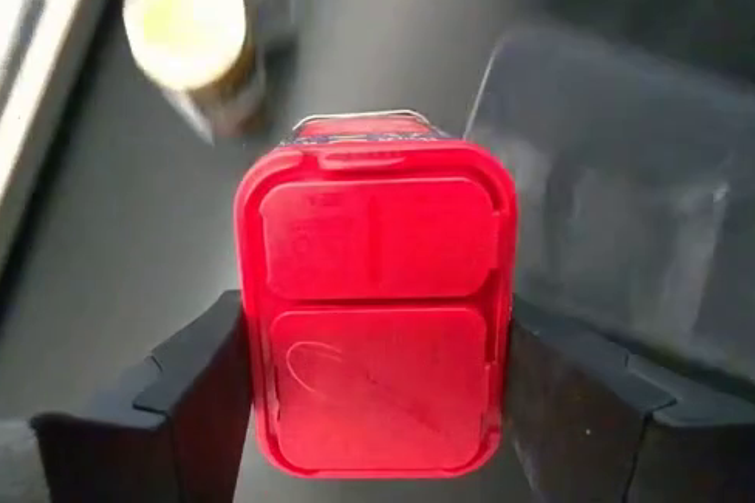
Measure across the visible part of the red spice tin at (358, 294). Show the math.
Physical size ≈ 4.6 cm
Edge pixels: (242, 294), (511, 294)
Size in pixels = 511 − 242 = 269 px
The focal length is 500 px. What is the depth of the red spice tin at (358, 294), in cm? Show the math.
Depth = focal length × physical size ÷ size in pixels = 500 × 4.6 ÷ 269 = 8.6 cm
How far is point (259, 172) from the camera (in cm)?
8.2
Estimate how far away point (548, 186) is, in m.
0.34
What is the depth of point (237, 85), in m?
0.28
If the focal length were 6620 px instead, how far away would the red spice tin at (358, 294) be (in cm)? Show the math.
Depth = focal length × physical size ÷ size in pixels = 6620 × 4.6 ÷ 269 = 113.2 cm
